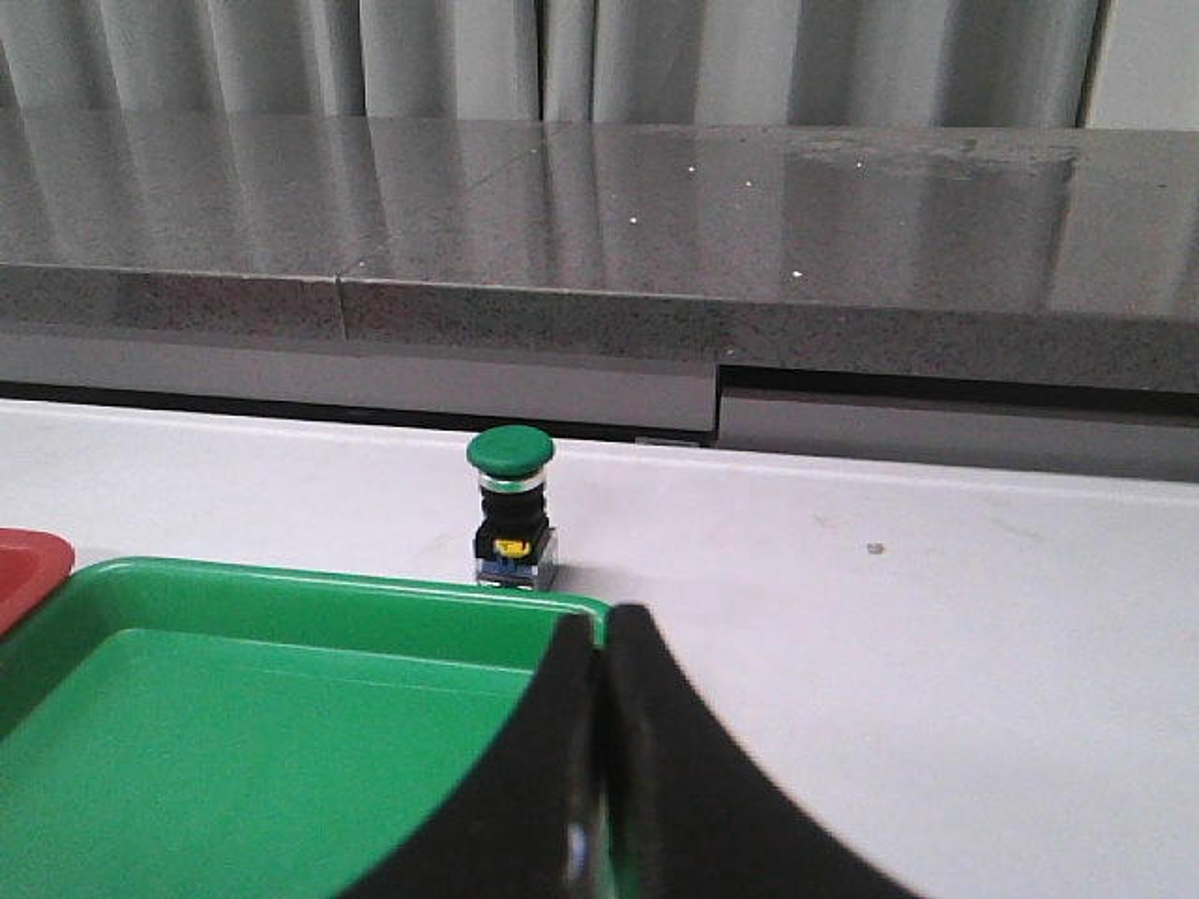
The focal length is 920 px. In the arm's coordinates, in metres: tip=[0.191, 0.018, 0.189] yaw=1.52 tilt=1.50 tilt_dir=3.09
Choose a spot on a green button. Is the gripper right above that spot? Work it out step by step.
Green button: pixel (510, 450)
Spot straight below the gripper: below the picture
Gap right in the picture: about -0.040 m
Gap up in the picture: about 0.264 m
Picture right, in the arm's axes = (cos(yaw), sin(yaw)) = (cos(1.52), sin(1.52)) = (0.051, 0.999)
Picture up, in the arm's axes = (-sin(yaw), cos(yaw)) = (-0.999, 0.051)
Move = gap right * picture right + gap up * picture up = -0.040 * (0.051, 0.999) + 0.264 * (-0.999, 0.051) = (-0.266, -0.026) m
Goal = tip + move = (0.191, 0.018) + (-0.266, -0.026) = (-0.075, -0.008) m
Distance to move = sqrt((-0.266)^2 + (-0.026)^2) = 0.267 m
Lined up (within 0.02 m)? 0.267 >= 0.02, so no
